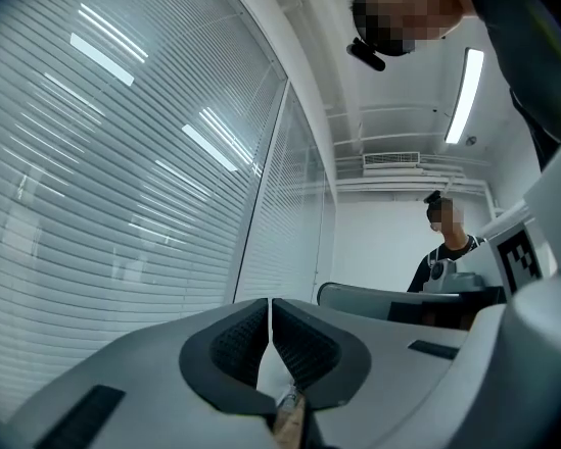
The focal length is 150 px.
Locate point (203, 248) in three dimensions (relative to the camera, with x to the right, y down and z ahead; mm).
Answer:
(-196, 62, 365)

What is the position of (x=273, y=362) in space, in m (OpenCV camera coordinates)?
(-0.028, 0.780, 0.693)

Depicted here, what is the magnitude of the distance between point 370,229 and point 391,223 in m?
0.402

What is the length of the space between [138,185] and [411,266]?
3088 mm

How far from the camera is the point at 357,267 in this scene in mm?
2347

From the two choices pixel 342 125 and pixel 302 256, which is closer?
pixel 302 256

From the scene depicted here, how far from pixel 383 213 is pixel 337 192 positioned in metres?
0.934

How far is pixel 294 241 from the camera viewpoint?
0.922 m

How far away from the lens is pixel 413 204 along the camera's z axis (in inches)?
92.50

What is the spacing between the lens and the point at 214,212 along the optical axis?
1.293ft

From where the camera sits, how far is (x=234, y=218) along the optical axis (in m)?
0.467

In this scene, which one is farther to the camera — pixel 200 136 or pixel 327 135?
pixel 327 135

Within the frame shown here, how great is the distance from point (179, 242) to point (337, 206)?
2.878 metres

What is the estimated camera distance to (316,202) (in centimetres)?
138.1

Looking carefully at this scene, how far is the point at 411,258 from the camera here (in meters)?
2.085

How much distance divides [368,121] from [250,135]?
97.78 inches

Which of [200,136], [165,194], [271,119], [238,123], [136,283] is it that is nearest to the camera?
[136,283]

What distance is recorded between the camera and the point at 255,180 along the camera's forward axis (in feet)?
1.849

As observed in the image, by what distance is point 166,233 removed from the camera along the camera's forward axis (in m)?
0.275

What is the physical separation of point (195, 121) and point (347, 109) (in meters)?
2.451

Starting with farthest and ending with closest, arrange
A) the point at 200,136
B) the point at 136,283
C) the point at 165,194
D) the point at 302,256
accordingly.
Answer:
the point at 302,256 → the point at 200,136 → the point at 165,194 → the point at 136,283

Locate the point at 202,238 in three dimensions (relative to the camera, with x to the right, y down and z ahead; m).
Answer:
(-0.196, 0.035, 0.361)

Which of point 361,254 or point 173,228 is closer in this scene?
point 173,228
